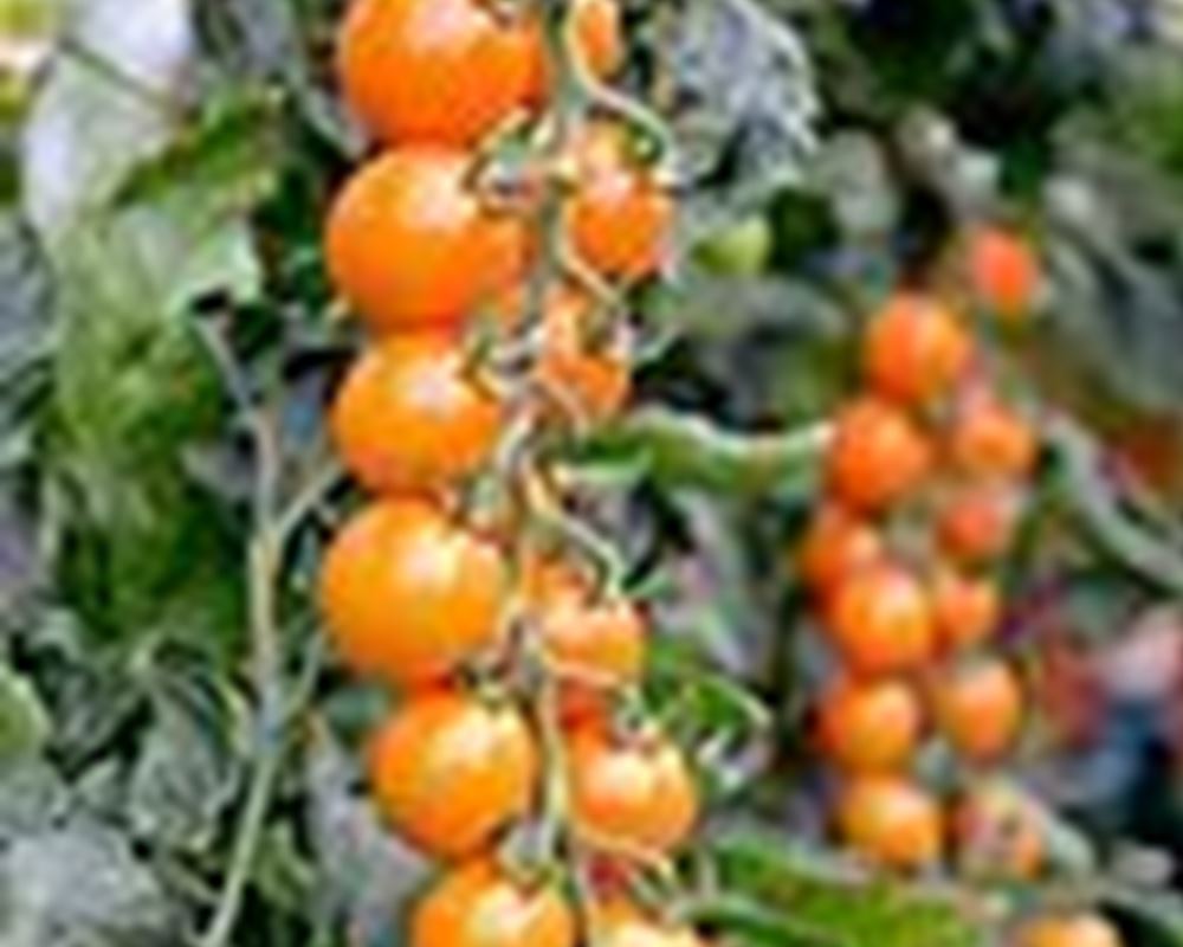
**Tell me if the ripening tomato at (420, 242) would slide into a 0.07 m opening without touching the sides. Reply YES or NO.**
YES

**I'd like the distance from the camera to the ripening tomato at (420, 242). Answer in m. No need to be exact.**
0.92 m

